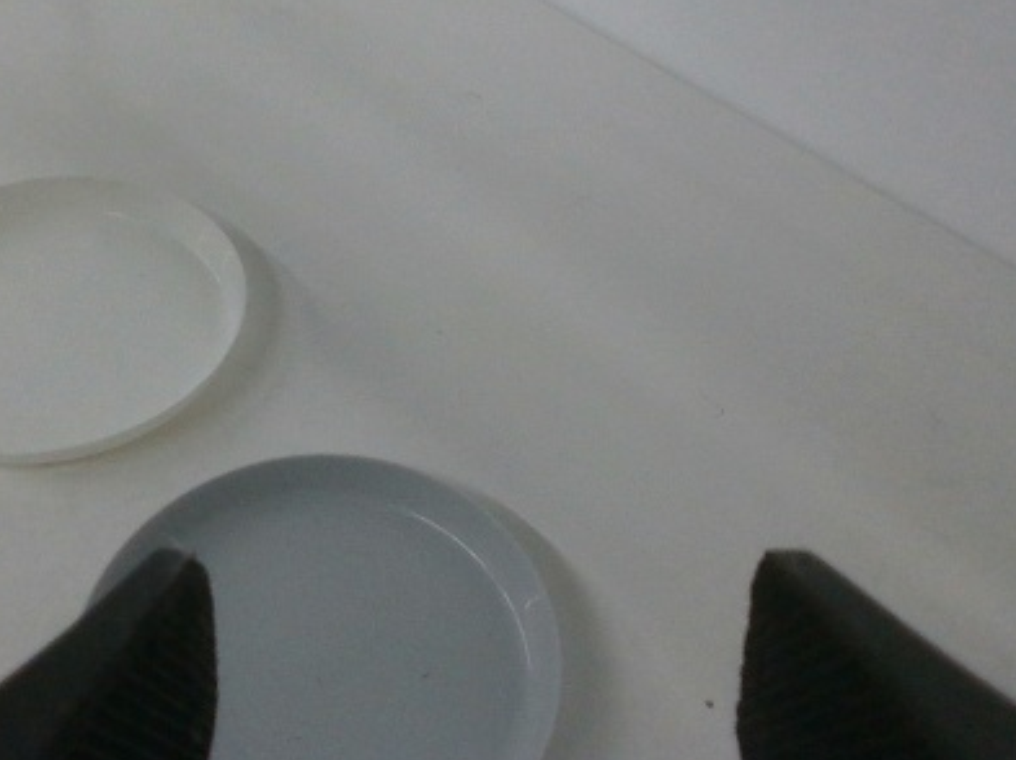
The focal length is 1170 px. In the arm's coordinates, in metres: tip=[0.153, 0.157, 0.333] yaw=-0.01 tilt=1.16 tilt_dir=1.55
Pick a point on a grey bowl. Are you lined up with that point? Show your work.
Grey bowl: at (337, 611)
Where the gripper would land if it went straight down: below the image
Gap right in the image: about -0.030 m
Gap up in the image: about 0.202 m
Image right, in the arm's axes = (cos(yaw), sin(yaw)) = (cos(-0.01), sin(-0.01)) = (1.000, -0.010)
Image up, in the arm's axes = (-sin(yaw), cos(yaw)) = (0.010, 1.000)
Move = gap right * image right + gap up * image up = -0.030 * (1.000, -0.010) + 0.202 * (0.010, 1.000) = (-0.028, 0.202) m
New position = tip + move = (0.153, 0.157) + (-0.028, 0.202) = (0.125, 0.359) m
Length of the move = sqrt((-0.028)^2 + 0.202^2) = 0.204 m
Lined up (within 0.02 m)? 0.204 >= 0.02, so no
